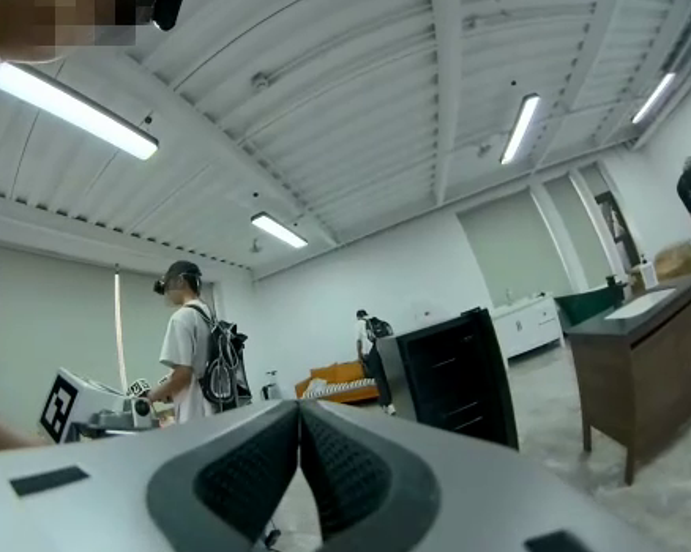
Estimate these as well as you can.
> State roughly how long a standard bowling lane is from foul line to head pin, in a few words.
60 feet (about 18 metres)
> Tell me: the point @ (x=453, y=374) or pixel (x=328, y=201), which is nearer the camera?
point @ (x=453, y=374)
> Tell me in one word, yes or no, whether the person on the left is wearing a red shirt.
no
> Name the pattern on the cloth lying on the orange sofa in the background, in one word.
striped
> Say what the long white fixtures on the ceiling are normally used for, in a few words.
lighting the room
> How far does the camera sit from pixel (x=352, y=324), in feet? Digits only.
13.2
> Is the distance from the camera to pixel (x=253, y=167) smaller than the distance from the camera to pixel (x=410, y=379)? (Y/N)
N
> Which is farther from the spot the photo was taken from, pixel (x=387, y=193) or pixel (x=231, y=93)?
pixel (x=387, y=193)
